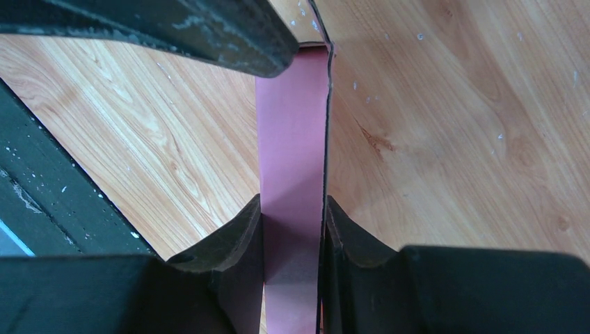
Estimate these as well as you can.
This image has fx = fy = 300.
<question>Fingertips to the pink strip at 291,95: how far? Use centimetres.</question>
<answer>6.9</answer>
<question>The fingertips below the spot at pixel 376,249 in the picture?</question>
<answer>no</answer>
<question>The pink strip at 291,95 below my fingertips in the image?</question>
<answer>no</answer>
